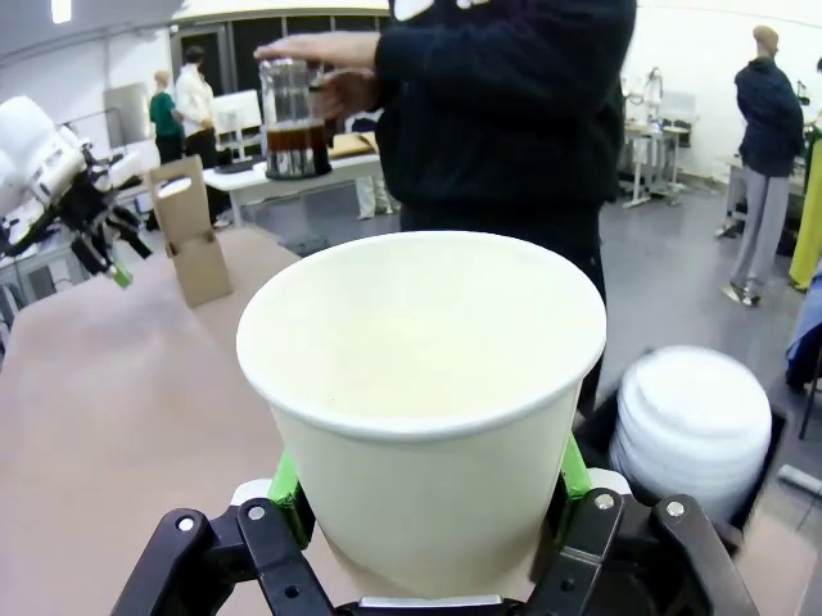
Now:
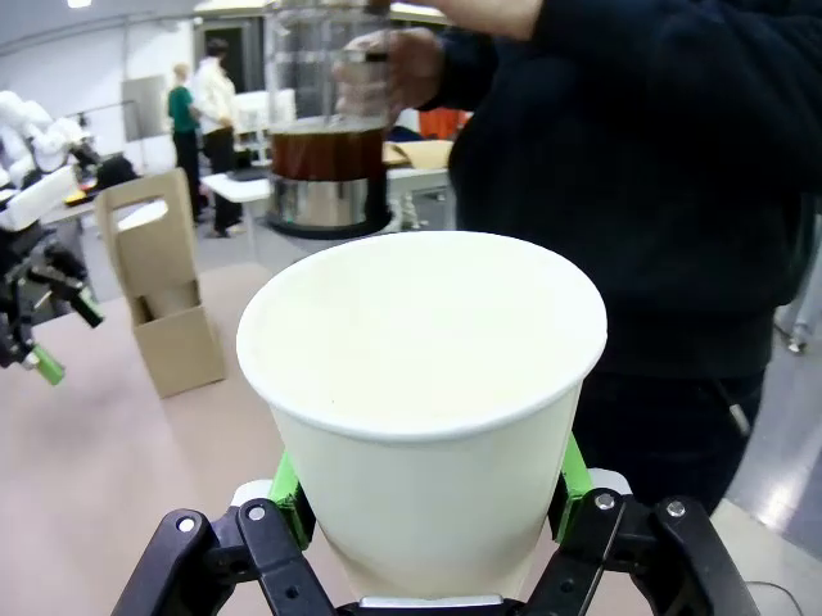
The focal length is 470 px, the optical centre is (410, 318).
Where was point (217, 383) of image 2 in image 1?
[228, 295]
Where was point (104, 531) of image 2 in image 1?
[159, 370]
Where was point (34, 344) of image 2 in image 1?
[114, 260]
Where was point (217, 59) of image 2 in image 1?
[196, 65]
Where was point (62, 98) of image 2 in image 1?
[50, 109]
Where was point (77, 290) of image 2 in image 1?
[135, 233]
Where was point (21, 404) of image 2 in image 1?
[82, 326]
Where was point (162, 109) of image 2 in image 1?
[144, 115]
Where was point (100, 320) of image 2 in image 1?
[150, 252]
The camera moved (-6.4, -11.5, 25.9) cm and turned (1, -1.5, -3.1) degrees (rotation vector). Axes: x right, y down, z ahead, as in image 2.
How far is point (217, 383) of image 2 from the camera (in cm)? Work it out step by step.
Match in image 1: (228, 295)
Lens distortion: too large to triangulate
Depth by eye ≈ 49.6 cm
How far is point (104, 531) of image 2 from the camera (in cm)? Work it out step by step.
Match in image 1: (159, 370)
Lens distortion: too large to triangulate
Depth by eye ≈ 29.8 cm
